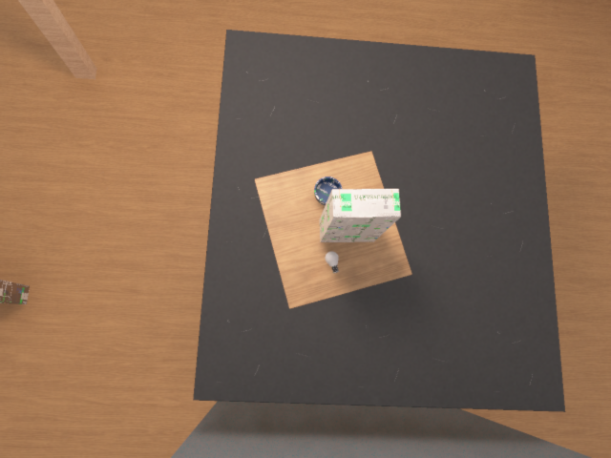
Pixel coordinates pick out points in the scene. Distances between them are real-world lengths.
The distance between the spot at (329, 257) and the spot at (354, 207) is 23 centimeters.
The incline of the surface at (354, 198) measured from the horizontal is 0 degrees.
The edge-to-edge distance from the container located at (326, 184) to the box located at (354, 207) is 3 centimeters.
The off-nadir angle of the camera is 14 degrees.
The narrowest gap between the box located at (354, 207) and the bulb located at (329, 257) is 3 centimeters.
